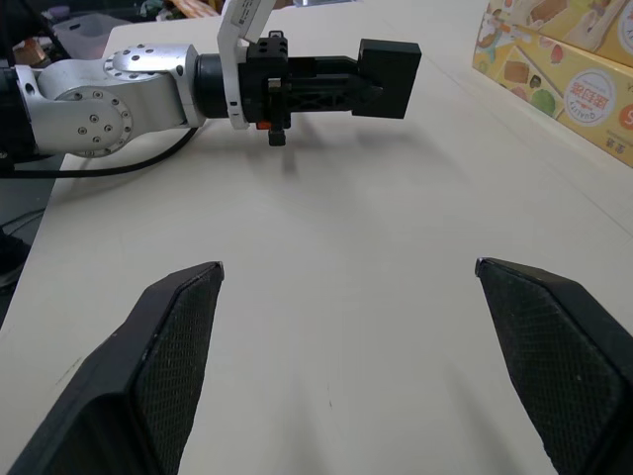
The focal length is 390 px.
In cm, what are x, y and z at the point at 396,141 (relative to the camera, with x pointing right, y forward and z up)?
(7.4, 34.2, 8.5)

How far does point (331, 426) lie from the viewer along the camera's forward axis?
18.0cm

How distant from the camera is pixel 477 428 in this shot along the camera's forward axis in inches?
6.87

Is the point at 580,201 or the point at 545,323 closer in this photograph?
the point at 545,323

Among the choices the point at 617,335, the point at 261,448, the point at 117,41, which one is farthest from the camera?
the point at 117,41

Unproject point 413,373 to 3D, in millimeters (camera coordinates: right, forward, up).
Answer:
(51, 194, -68)

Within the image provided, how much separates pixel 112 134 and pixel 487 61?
384mm

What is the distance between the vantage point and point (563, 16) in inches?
12.99

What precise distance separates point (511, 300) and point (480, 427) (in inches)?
4.60

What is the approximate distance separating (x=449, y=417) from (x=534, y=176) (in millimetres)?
217

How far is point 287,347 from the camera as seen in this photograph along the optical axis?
0.681 feet

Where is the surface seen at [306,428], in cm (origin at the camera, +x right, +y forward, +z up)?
(-0.2, 17.9, -8.8)

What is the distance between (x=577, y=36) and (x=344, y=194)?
24.4 cm

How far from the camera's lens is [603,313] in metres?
0.069

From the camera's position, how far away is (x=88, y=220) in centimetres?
28.0

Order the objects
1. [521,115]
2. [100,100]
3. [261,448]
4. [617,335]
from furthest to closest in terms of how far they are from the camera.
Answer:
1. [521,115]
2. [100,100]
3. [261,448]
4. [617,335]

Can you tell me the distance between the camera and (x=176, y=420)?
7.1cm

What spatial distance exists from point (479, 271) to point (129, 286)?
20.7 centimetres

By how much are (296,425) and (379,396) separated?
0.042 m

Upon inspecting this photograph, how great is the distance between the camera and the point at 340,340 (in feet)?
0.686

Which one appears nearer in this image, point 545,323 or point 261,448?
point 545,323

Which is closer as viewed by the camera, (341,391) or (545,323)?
(545,323)

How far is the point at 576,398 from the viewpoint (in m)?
0.066
